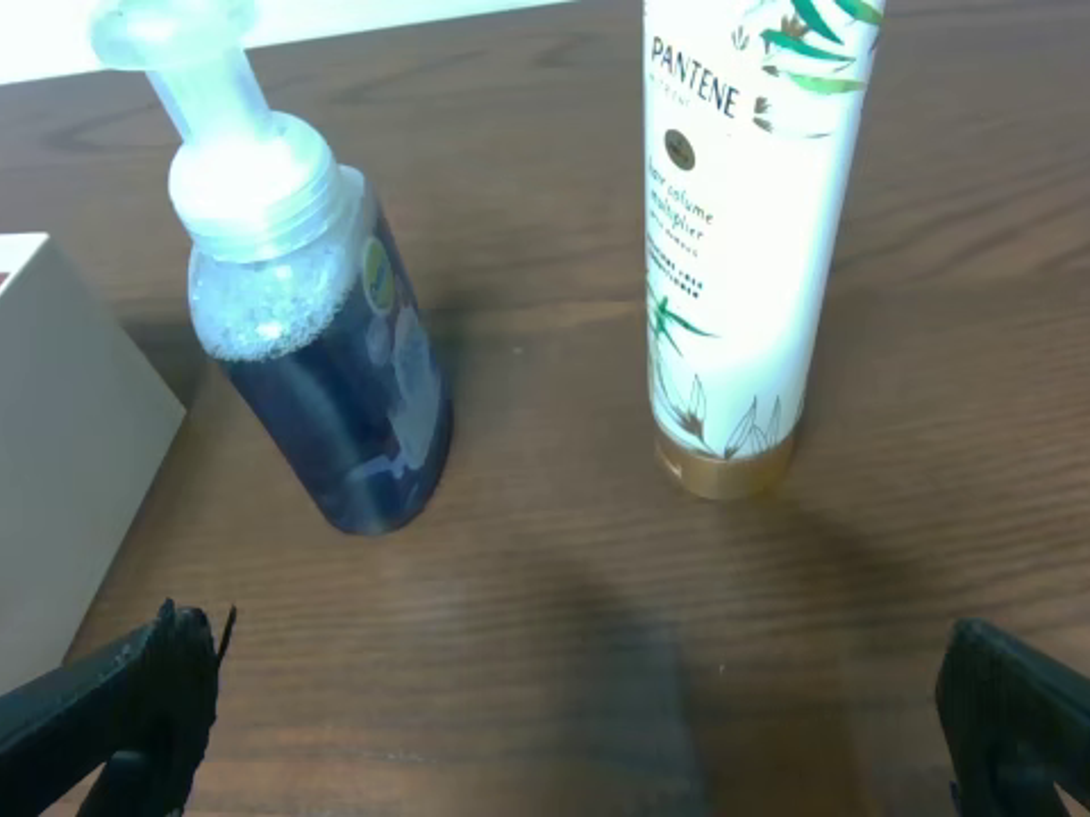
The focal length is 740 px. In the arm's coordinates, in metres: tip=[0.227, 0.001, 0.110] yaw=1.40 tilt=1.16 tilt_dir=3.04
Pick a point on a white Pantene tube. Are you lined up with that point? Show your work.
White Pantene tube: pixel (759, 64)
Spot straight below the gripper: below the image
Offset right in the image ≈ 0.038 m
Offset up in the image ≈ 0.102 m
Image right, in the arm's axes = (cos(yaw), sin(yaw)) = (cos(1.40), sin(1.40)) = (0.170, 0.985)
Image up, in the arm's axes = (-sin(yaw), cos(yaw)) = (-0.985, 0.170)
Move = offset right × image right + offset up × image up = 0.038 × (0.170, 0.985) + 0.102 × (-0.985, 0.170) = (-0.094, 0.055) m
Target = tip + move = (0.227, 0.001) + (-0.094, 0.055) = (0.133, 0.056) m
Distance to move = √((-0.094)² + 0.055²) = 0.109 m
Lined up (within 0.02 m)? 0.109 ≥ 0.02, so no
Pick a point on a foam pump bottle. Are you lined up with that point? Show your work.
Foam pump bottle: pixel (300, 296)
Spot straight below the gripper: below the image
Offset right in the image ≈ -0.075 m
Offset up in the image ≈ 0.109 m
Image right, in the arm's axes = (cos(yaw), sin(yaw)) = (cos(1.40), sin(1.40)) = (0.170, 0.985)
Image up, in the arm's axes = (-sin(yaw), cos(yaw)) = (-0.985, 0.170)
Move = offset right × image right + offset up × image up = -0.075 × (0.170, 0.985) + 0.109 × (-0.985, 0.170) = (-0.120, -0.055) m
Target = tip + move = (0.227, 0.001) + (-0.120, -0.055) = (0.107, -0.054) m
Distance to move = √((-0.120)² + (-0.055)²) = 0.132 m
Lined up (within 0.02 m)? 0.132 ≥ 0.02, so no
